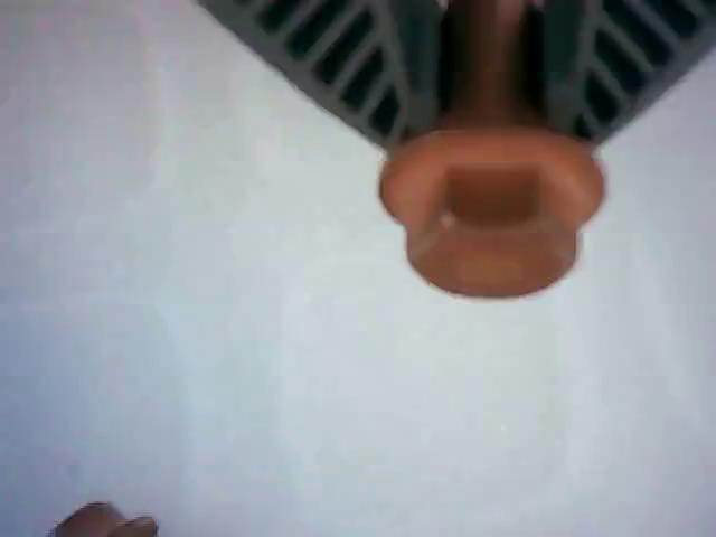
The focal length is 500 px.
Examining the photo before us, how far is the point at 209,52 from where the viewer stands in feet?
0.629

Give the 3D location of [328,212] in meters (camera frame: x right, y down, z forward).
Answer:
(-0.012, -0.024, 0.212)

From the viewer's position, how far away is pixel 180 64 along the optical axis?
19.3 cm

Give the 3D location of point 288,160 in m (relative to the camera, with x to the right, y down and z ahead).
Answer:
(-0.028, -0.044, 0.206)

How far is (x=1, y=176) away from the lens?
210mm

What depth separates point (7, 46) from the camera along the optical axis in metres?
0.193

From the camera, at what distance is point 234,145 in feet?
0.669

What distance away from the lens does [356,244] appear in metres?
0.217

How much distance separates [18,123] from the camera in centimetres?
20.4

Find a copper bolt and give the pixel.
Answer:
[492,214]

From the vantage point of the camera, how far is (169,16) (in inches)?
7.38
